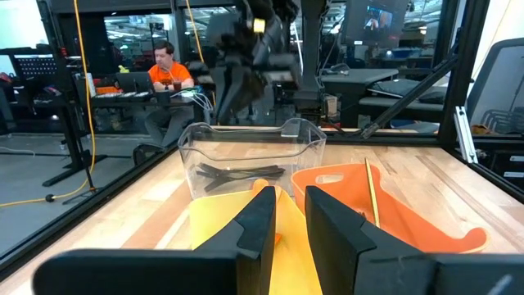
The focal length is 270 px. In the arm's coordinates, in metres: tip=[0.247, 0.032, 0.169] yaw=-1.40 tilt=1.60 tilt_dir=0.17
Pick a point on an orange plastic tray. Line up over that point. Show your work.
Orange plastic tray: pixel (403, 224)
Spot straight below the gripper: below the image
Error right in the image ≈ 0.175 m
Error up in the image ≈ 0.209 m
Image right, in the arm's axes = (cos(yaw), sin(yaw)) = (cos(-1.40), sin(-1.40)) = (0.170, -0.985)
Image up, in the arm's axes = (-sin(yaw), cos(yaw)) = (0.985, 0.170)
Move = error right × image right + error up × image up = 0.175 × (0.170, -0.985) + 0.209 × (0.985, 0.170) = (0.236, -0.137) m
Goal = tip + move = (0.247, 0.032) + (0.236, -0.137) = (0.483, -0.105) m
Length of the move = √(0.236² + (-0.137)²) = 0.273 m
Lined up before moving (within 0.02 m)? 0.273 ≥ 0.02, so no
